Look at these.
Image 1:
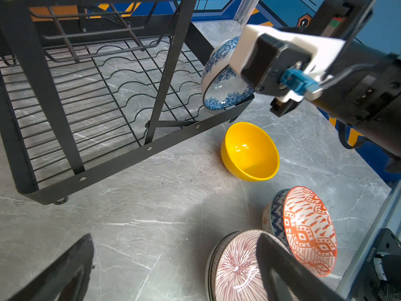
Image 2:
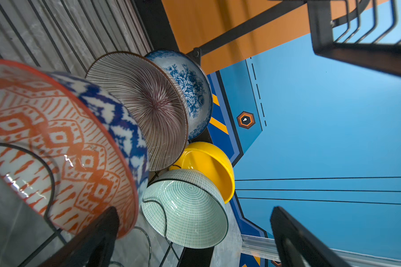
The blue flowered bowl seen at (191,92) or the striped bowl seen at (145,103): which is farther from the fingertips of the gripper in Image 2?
the blue flowered bowl
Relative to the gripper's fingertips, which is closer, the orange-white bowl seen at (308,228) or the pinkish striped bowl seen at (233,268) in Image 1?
the pinkish striped bowl
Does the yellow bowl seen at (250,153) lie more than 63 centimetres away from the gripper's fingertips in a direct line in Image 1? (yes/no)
no
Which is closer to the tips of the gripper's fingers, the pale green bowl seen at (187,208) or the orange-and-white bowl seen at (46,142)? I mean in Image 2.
the orange-and-white bowl
